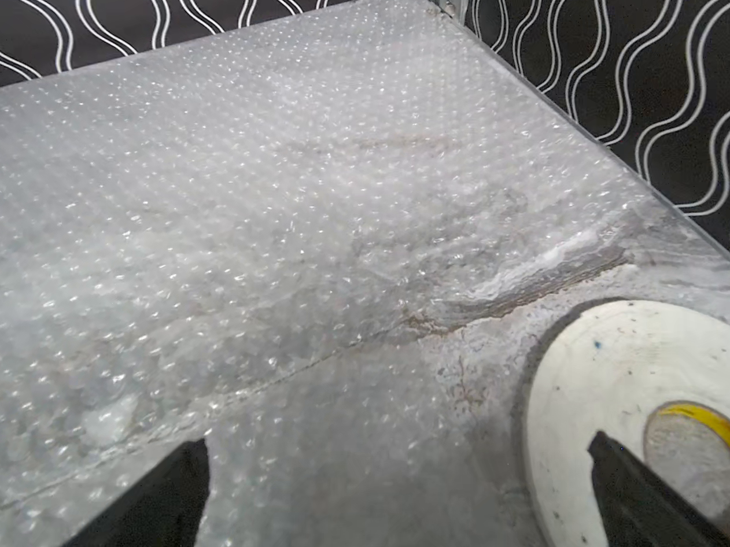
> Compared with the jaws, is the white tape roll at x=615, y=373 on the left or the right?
Right.
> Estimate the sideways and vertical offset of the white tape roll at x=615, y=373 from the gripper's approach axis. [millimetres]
Right by 85 mm, down by 27 mm.
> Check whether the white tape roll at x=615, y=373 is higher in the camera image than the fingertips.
Yes.
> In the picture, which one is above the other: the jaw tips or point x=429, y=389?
Point x=429, y=389.
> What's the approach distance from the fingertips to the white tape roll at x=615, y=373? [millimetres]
59 mm.
